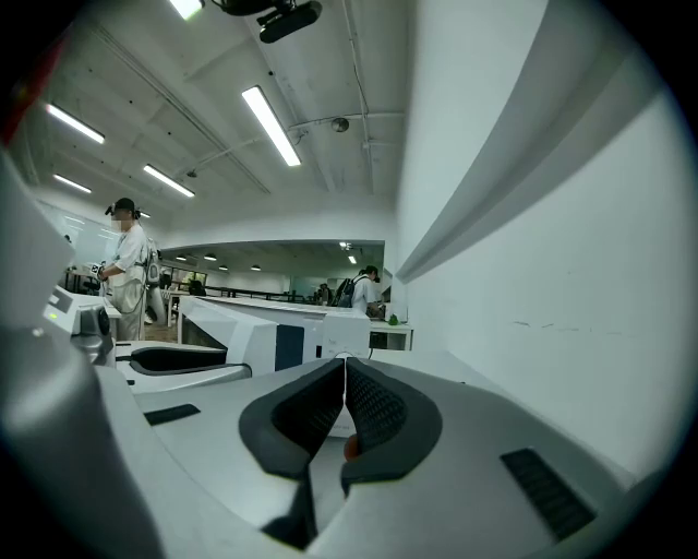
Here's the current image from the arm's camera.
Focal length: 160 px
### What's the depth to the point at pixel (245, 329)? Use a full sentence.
From the lens, the point at pixel (245, 329) is about 13 cm away.

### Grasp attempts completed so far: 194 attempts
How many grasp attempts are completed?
194 grasp attempts have been completed.

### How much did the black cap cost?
Can't tell from the photo.

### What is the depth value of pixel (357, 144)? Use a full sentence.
The camera is separated from pixel (357, 144) by 200 cm.

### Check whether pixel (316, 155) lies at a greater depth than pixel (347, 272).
Nope.

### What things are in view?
A gripper with black textured fingers, white robotic equipment, people in light clothing, tables, ceiling lights and white walls.

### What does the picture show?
A wide-angle view past a grey and black gripper into a white room with robotic equipment, long ceiling lights and people standing in the background.

